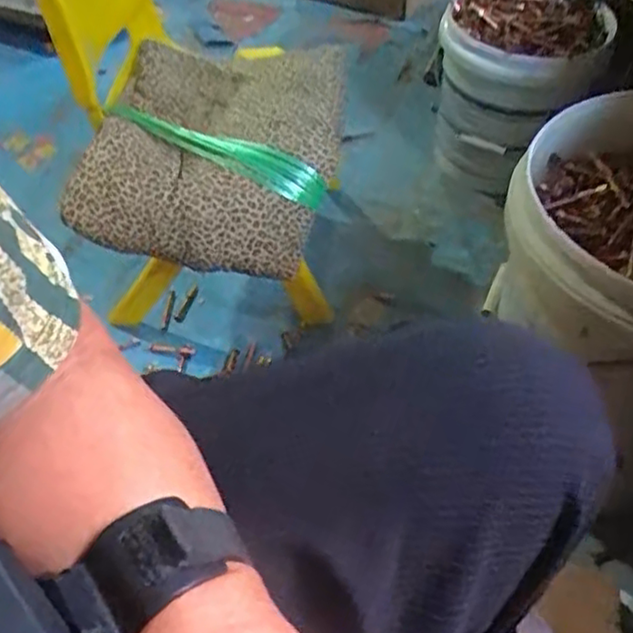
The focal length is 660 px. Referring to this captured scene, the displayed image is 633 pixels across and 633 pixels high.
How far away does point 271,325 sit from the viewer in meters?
0.918

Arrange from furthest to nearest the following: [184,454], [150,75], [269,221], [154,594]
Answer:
[150,75] > [269,221] > [184,454] > [154,594]

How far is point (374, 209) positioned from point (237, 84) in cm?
28.6

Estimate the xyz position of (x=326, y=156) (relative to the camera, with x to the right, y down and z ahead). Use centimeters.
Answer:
(1.1, -17.2, 71.2)

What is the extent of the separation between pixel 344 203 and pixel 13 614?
0.880m

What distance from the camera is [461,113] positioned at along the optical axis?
3.220 feet

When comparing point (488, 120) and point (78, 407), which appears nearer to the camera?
point (78, 407)

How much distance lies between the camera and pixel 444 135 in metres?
1.062

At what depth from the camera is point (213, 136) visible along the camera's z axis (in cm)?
73.8

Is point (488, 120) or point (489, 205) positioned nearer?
point (488, 120)

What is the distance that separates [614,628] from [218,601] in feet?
1.874

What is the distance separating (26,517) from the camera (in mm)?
247

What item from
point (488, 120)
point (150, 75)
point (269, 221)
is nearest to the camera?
point (269, 221)

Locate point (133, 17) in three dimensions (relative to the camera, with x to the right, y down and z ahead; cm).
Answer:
(-23.8, -38.9, 86.2)

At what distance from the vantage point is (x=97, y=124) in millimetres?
727

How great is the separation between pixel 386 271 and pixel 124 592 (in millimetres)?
780

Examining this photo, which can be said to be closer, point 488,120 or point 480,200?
point 488,120

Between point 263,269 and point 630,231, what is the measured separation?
14.85 inches

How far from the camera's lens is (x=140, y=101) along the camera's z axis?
0.807m

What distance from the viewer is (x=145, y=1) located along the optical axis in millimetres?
886

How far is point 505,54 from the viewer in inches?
32.91

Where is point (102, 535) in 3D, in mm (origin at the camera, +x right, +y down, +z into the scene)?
(-75, 76, 232)

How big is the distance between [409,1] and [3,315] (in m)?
1.209
